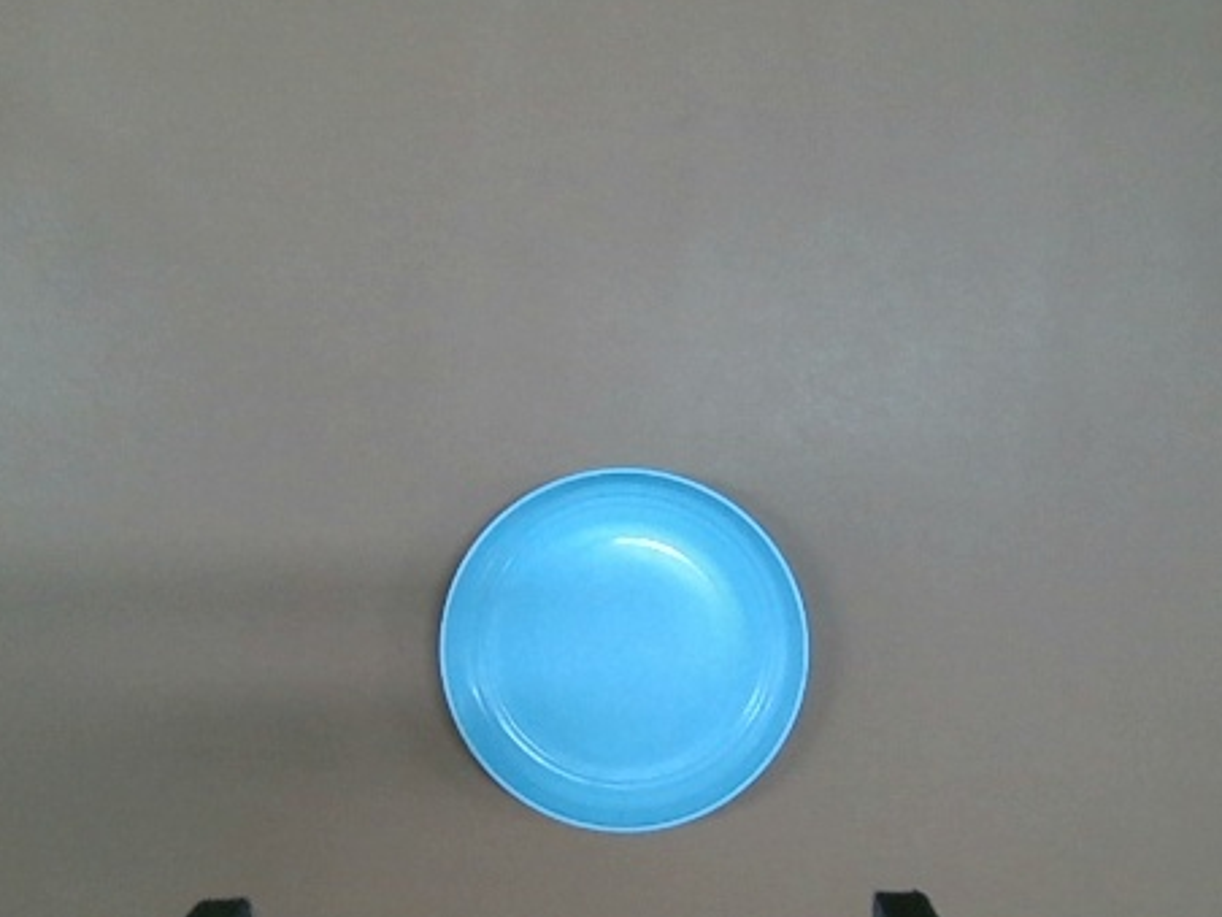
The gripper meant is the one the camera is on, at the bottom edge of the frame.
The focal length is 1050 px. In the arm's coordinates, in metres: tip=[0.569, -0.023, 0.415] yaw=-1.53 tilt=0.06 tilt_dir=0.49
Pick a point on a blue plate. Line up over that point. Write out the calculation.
Blue plate: at (625, 639)
Going straight down, the gripper lands at: (630, 593)
Gap right in the image ~ -0.003 m
Gap up in the image ~ -0.026 m
Image right, in the arm's axes = (cos(yaw), sin(yaw)) = (cos(-1.53), sin(-1.53)) = (0.041, -0.999)
Image up, in the arm's axes = (-sin(yaw), cos(yaw)) = (0.999, 0.041)
Move = gap right * image right + gap up * image up = -0.003 * (0.041, -0.999) + (-0.026) * (0.999, 0.041) = (-0.026, 0.002) m
New position = tip + move = (0.569, -0.023) + (-0.026, 0.002) = (0.543, -0.021) m
Length of the move = sqrt((-0.026)**2 + 0.002**2) = 0.026 m
Lined up to begin with (within 0.02 m)? 0.026 >= 0.02, so no
